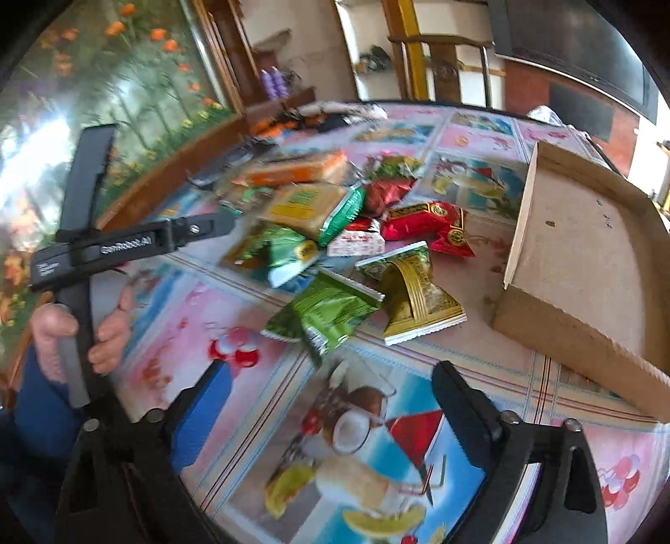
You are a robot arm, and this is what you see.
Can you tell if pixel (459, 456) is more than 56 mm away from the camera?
yes
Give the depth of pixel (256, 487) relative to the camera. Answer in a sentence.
From the viewpoint of this photo, pixel (256, 487) is 109 mm away.
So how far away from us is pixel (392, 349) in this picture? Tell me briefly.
Judging by eye, pixel (392, 349) is 148 mm from the camera.
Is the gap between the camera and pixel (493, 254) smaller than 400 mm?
yes
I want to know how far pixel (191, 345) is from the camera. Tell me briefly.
Looking through the camera, pixel (191, 345) is about 182 mm away.
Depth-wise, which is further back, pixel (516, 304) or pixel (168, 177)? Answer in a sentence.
Of pixel (516, 304) and pixel (168, 177), the one farther from the camera is pixel (168, 177).
